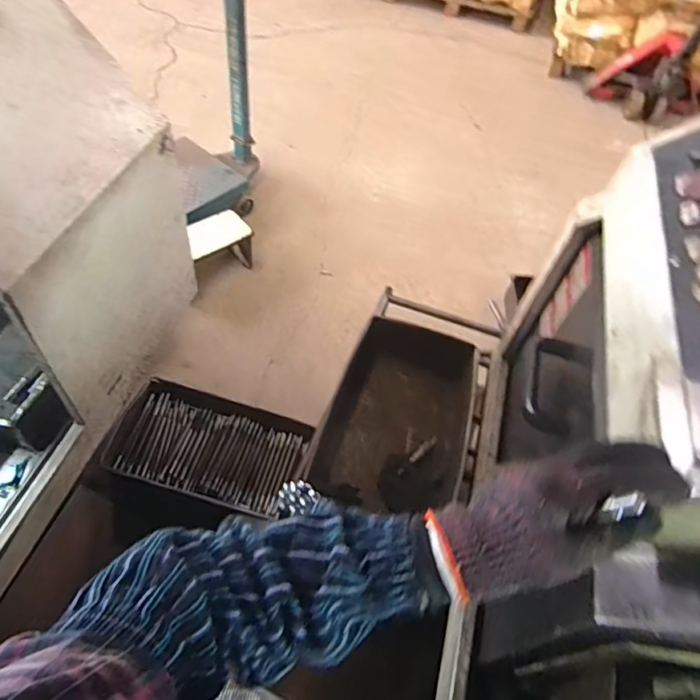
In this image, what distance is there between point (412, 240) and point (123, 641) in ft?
8.043

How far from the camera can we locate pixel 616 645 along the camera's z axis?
0.479 meters

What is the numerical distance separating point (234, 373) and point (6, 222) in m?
1.409

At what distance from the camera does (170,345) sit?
2.003 m

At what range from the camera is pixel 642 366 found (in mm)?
458

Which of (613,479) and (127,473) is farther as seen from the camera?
(127,473)

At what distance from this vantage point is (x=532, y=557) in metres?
0.339

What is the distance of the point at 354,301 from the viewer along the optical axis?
2234 millimetres

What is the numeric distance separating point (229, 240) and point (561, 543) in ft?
6.534

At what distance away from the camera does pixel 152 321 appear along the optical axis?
1.005 metres

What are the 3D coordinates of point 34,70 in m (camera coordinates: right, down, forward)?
(-0.435, -0.384, 0.661)

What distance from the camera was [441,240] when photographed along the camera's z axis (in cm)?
257.3

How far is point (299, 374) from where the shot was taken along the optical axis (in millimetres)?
2004

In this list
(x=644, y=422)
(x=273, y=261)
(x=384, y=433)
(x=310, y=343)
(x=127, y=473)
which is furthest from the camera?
(x=273, y=261)

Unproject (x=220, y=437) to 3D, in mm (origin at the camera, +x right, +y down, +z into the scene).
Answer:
(-423, 281, 1680)

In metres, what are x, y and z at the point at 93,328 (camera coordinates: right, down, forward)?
(-0.416, -0.036, 0.811)

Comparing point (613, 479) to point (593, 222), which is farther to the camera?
point (593, 222)

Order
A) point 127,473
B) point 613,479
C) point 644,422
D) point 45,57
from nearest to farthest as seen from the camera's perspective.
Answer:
point 613,479 < point 644,422 < point 45,57 < point 127,473

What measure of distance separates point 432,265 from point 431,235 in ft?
0.701

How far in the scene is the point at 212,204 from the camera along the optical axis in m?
2.269

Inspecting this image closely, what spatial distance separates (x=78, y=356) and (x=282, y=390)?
1.179 m

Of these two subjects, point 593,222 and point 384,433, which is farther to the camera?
point 384,433
